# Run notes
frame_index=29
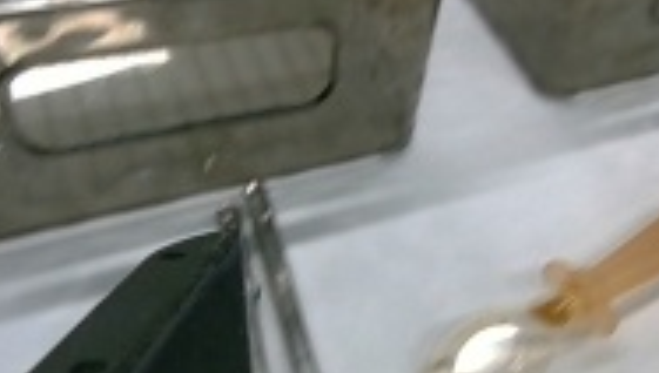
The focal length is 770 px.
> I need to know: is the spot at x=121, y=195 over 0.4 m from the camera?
No.
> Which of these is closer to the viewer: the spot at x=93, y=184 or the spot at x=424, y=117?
spot at x=93, y=184
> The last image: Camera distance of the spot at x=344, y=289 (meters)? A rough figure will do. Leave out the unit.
0.22
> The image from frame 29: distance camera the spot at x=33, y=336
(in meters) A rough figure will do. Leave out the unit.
0.21
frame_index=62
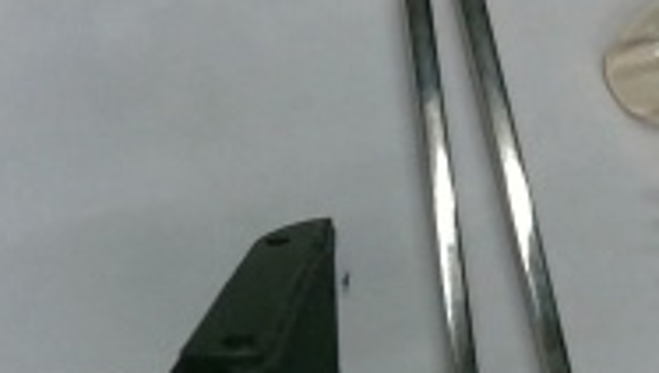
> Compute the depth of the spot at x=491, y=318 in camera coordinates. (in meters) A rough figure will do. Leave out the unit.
0.15
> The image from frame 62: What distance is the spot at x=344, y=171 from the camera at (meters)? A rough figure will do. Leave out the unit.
0.16
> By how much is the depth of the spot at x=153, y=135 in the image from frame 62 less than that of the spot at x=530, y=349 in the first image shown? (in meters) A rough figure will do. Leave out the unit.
0.05
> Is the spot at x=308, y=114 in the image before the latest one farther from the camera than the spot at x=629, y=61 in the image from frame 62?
Yes.
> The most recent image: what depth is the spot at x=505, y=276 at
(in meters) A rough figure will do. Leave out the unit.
0.15
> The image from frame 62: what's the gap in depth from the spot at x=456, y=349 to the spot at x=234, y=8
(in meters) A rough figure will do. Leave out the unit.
0.03
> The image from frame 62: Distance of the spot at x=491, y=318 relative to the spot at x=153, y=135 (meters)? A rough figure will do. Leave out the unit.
0.08
